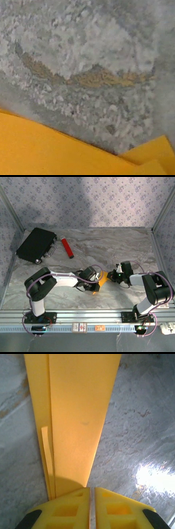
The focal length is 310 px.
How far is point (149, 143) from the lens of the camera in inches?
2.57

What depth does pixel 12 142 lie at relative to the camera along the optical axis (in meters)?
0.089

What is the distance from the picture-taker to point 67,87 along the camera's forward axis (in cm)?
7.7

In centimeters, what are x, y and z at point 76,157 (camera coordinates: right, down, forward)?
(-0.3, 1.7, 7.6)

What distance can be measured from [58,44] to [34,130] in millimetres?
24

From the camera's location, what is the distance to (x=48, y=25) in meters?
0.078

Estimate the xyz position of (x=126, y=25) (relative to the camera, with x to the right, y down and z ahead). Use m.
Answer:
(0.007, -0.012, 0.066)

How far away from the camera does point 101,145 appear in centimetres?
7.3

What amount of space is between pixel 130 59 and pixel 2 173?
55mm

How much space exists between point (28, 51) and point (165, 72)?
38 millimetres

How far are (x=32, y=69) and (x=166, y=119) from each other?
38 mm

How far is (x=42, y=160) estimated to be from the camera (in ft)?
0.272

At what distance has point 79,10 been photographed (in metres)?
0.072

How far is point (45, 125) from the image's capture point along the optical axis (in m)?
0.083

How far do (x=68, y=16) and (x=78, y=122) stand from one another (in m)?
0.025

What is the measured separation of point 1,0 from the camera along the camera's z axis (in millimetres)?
88

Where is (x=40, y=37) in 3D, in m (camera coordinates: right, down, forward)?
(-0.012, -0.013, 0.080)
